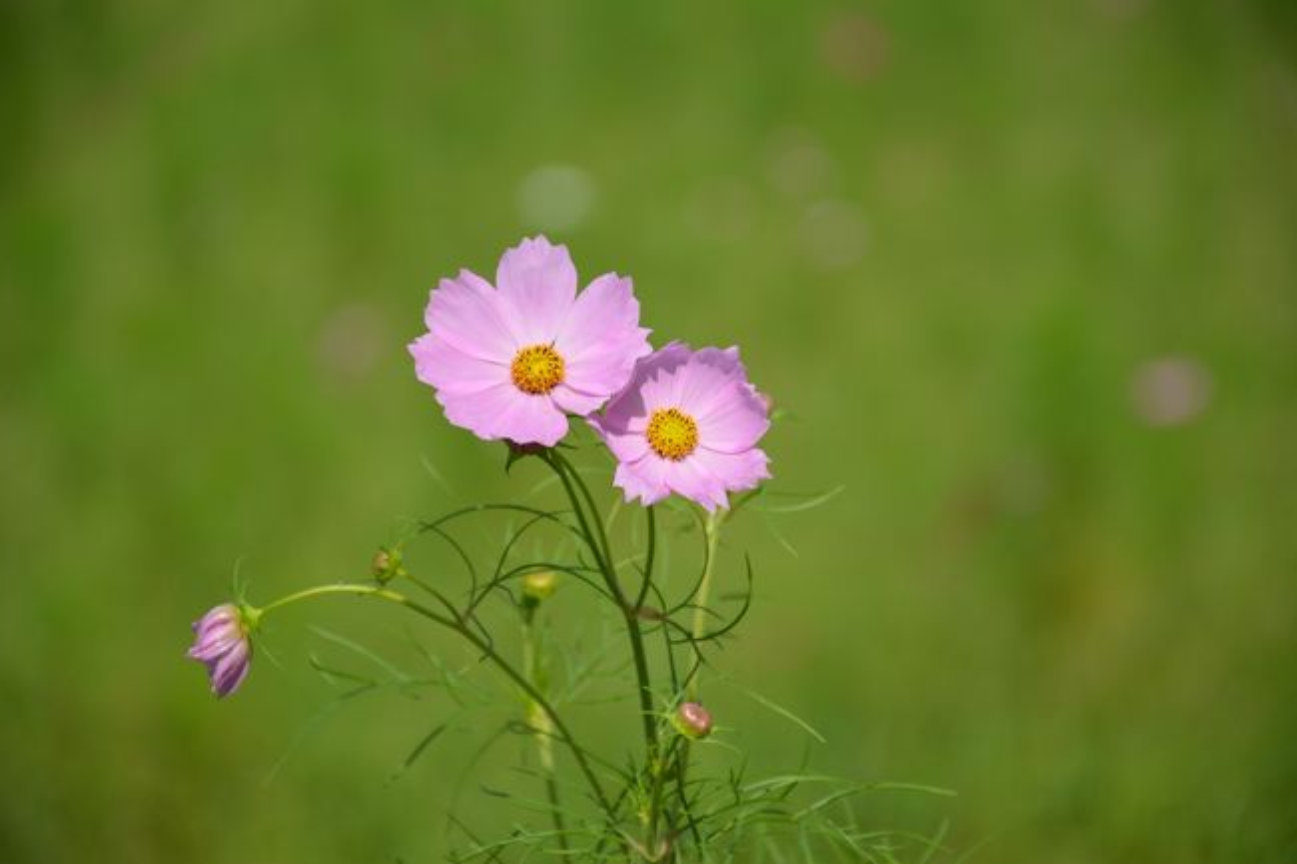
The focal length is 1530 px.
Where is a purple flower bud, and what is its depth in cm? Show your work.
Location: (222, 647)
Opposite edges: (222, 603), (224, 695)
Apparent size = √((224 - 222)² + (695 - 603)²) = 92 px
Physical size ≈ 2.7 cm
Distance from the camera = focal length · physical size / apparent size = 1530 · 2.7 / 92 = 44.9 cm
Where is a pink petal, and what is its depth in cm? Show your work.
Location: (505, 416)
Opposite edges: (437, 400), (565, 426)
Apparent size = √((565 - 437)² + (426 - 400)²) = 131 px
Physical size ≈ 3.7 cm
Distance from the camera = focal length · physical size / apparent size = 1530 · 3.7 / 131 = 43.2 cm
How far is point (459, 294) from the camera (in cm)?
47.5
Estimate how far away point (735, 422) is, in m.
0.46
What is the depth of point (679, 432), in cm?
45.0
